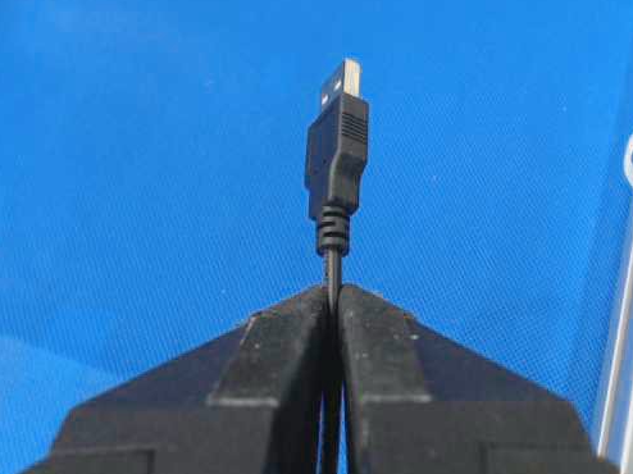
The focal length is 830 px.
Query: I need the actual distance from the spot at (315,159) to the spot at (172,190), not the on-screen one. Round it.
Result: 0.12 m
Query: Depth check: which is nearer the camera, the spot at (379,400) or the spot at (14,91)?
Result: the spot at (379,400)
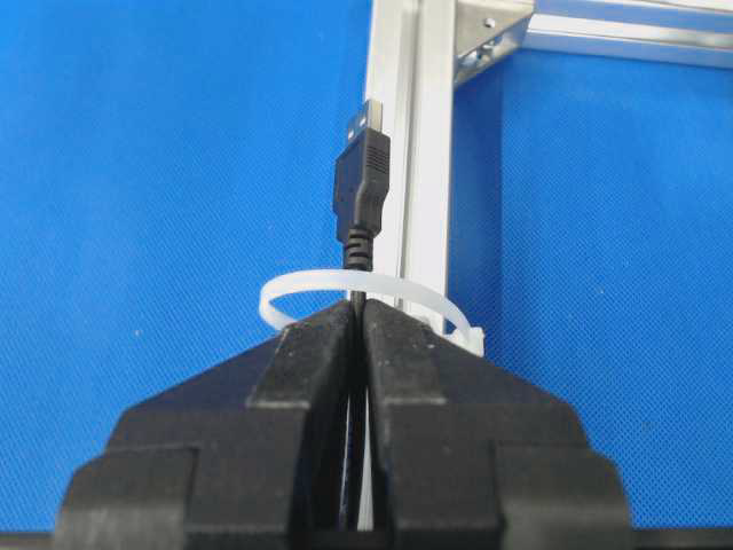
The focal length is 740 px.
Query: I need the actual distance from the spot at (537,187) to the spot at (521,306), not the on-screen one. Round it.
Result: 0.05 m
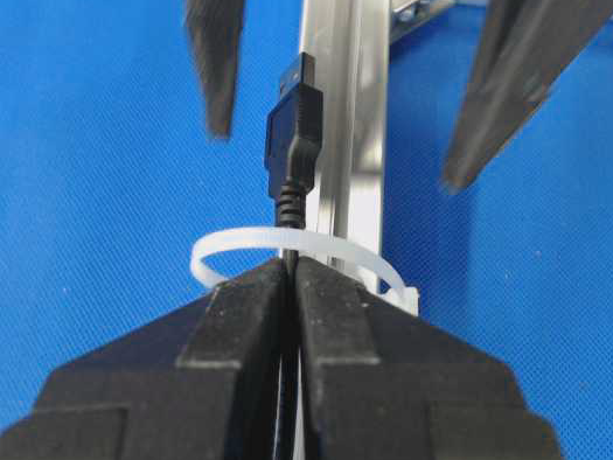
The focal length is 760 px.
Query: I need the actual distance from the spot at (566,447) to the spot at (104,179), not the on-screen one. Round it.
Result: 0.16 m
